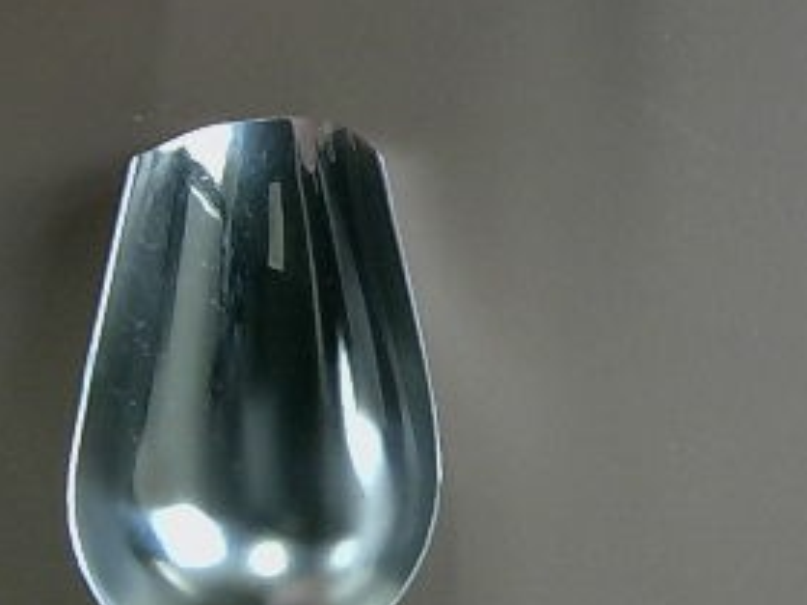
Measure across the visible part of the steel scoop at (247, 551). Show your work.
Actual size ~ 9.1 cm
Opposite edges: (76, 551), (423, 551)
Size in pixels = 423 - 76 = 347 px
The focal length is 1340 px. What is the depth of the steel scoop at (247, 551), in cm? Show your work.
Depth = focal length * actual size / size in pixels = 1340 * 9.1 / 347 = 35.1 cm
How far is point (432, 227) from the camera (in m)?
0.38
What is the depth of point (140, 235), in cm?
36.5
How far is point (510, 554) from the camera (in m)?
0.39
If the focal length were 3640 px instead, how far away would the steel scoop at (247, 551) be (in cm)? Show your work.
Depth = focal length * actual size / size in pixels = 3640 * 9.1 / 347 = 95.5 cm
